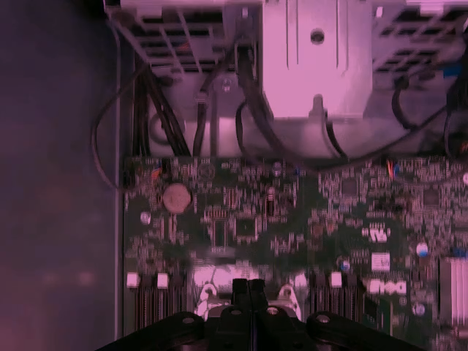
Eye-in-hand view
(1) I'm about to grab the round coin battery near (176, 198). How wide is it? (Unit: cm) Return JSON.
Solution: {"value_cm": 2.1}
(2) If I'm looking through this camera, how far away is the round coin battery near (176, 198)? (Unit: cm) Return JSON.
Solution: {"value_cm": 20.4}
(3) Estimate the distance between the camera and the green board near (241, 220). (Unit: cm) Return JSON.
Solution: {"value_cm": 20.8}
